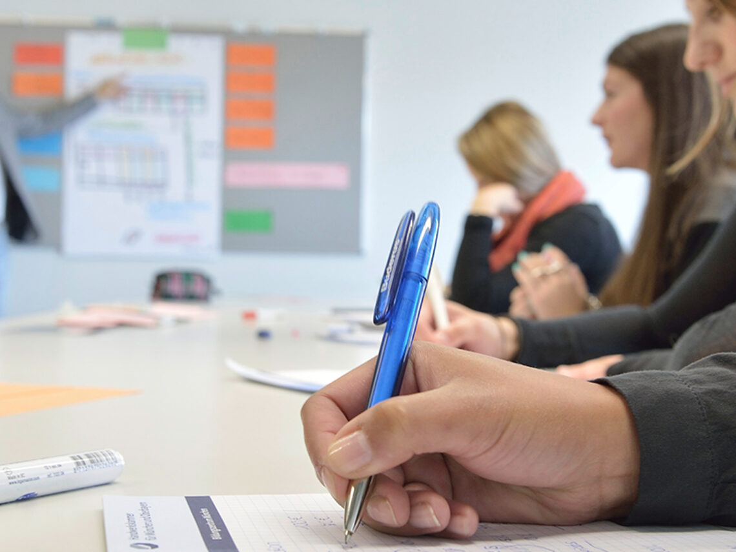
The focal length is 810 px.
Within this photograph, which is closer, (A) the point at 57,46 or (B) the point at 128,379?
(B) the point at 128,379

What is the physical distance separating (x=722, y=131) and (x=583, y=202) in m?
0.90

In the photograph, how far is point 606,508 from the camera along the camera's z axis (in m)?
0.38

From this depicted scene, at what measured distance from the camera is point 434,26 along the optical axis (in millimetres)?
3685

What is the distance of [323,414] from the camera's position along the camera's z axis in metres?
0.38

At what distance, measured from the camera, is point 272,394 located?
77 centimetres

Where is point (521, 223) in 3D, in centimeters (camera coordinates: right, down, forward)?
(44, -15, 231)

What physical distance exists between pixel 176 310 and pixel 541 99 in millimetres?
2468

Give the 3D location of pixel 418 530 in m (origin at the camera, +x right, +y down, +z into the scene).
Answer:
(0.02, 0.11, 0.36)

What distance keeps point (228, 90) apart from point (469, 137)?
5.31 ft

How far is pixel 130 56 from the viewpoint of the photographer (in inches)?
147

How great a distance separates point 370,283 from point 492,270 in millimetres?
1379

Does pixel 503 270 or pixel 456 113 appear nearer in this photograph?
pixel 503 270

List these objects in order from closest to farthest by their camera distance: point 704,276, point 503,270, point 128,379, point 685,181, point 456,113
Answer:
point 128,379, point 704,276, point 685,181, point 503,270, point 456,113

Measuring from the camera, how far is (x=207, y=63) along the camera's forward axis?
3.72 m

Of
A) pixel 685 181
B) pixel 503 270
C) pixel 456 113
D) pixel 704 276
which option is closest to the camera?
pixel 704 276

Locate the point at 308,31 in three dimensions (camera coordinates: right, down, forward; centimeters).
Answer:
(-27, -111, 370)

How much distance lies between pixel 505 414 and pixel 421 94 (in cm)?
346

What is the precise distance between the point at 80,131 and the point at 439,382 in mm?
3674

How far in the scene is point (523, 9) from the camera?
368 centimetres

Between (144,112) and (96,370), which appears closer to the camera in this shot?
(96,370)

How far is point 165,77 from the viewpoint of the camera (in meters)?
3.72

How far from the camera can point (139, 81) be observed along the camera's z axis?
12.2 feet
